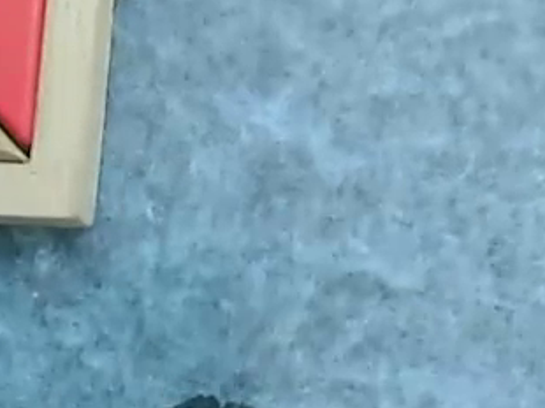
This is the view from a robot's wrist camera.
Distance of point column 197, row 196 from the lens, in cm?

About 14 cm.

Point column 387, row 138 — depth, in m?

About 0.14 m.

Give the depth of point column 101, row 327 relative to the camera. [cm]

About 14 cm.

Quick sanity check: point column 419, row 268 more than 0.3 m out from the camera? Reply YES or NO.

NO.

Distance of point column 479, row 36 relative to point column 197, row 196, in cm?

About 6 cm.

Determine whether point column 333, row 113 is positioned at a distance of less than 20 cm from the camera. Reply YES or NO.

YES.

